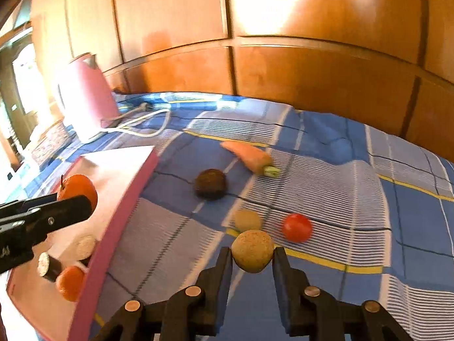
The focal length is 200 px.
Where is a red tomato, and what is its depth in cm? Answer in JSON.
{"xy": [297, 227], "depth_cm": 18.2}
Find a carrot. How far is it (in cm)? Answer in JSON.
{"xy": [248, 154], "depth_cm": 26.0}
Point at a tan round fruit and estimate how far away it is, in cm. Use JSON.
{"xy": [253, 250], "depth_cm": 11.0}
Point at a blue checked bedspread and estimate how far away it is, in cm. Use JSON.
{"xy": [404, 232], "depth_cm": 18.7}
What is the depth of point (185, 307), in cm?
6.6
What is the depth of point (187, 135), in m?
0.335
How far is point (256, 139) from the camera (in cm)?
31.4
